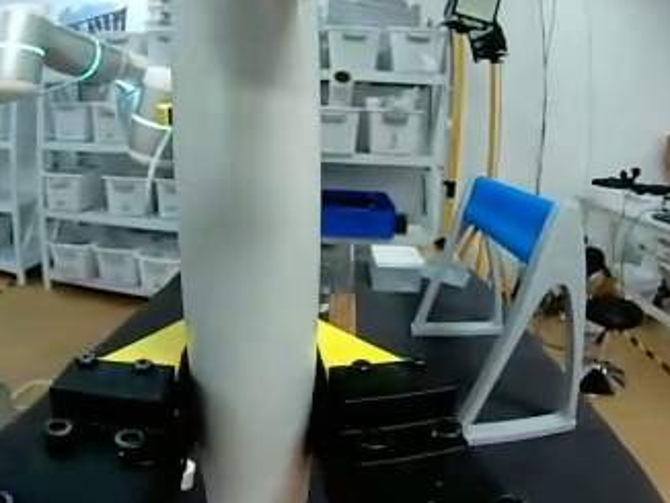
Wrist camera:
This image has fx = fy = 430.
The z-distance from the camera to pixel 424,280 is 1.0 metres.
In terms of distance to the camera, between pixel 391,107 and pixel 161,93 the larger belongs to pixel 391,107.
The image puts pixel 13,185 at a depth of 2.1 metres.
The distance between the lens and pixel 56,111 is 2.1 metres.
